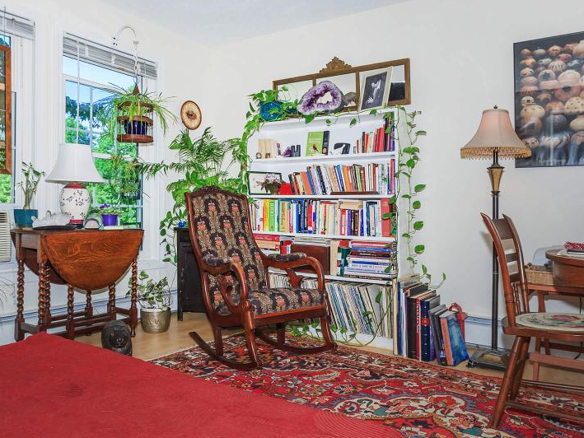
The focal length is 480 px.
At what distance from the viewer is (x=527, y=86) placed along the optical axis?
3.09 m

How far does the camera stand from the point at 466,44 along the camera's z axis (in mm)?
3358

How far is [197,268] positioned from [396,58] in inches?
89.7

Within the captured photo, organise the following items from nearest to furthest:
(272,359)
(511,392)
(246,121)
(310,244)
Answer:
(511,392) < (272,359) < (310,244) < (246,121)

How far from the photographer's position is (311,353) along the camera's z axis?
2951 millimetres

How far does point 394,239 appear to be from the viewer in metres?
3.25

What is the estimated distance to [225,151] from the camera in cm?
455

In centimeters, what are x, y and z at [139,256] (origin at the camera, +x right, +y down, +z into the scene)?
(-128, 32, 417)

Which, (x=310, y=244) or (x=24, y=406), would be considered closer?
(x=24, y=406)

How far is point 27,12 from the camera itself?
135 inches

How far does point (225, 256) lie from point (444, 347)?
4.94ft

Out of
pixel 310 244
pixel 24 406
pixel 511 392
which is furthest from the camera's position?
pixel 310 244

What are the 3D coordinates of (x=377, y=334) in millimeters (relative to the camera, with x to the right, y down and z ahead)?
(616, 827, 3384)

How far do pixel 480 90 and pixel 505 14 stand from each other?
527mm

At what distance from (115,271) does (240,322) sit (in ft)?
3.49

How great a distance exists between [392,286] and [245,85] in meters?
2.42

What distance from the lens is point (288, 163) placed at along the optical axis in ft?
12.9

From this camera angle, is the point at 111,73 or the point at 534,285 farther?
the point at 111,73

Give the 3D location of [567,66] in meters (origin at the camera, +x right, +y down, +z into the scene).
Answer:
(1.74, -0.96, 2.95)

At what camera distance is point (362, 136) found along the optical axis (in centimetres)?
358

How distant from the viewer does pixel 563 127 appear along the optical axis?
116 inches

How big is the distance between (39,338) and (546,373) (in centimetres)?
259

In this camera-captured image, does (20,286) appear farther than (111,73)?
No
